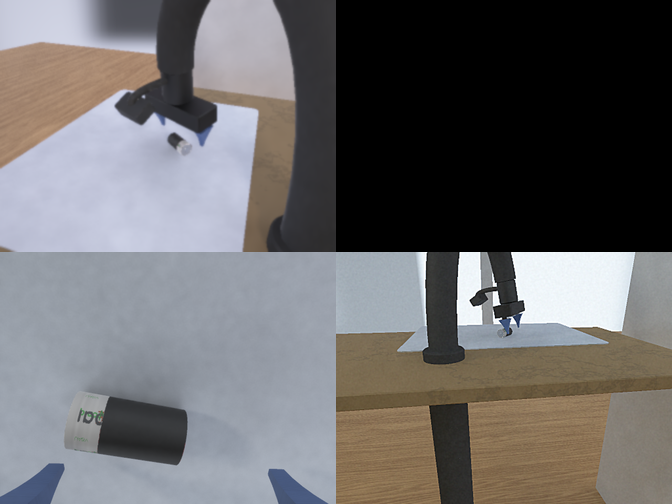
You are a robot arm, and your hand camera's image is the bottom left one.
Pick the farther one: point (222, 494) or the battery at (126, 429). point (222, 494)
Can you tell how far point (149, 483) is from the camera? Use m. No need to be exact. 0.16
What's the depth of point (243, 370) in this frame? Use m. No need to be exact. 0.11
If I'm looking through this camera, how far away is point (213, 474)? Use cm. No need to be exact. 16
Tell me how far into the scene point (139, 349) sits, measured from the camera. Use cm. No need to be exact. 11
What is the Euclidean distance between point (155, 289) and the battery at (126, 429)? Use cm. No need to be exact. 6
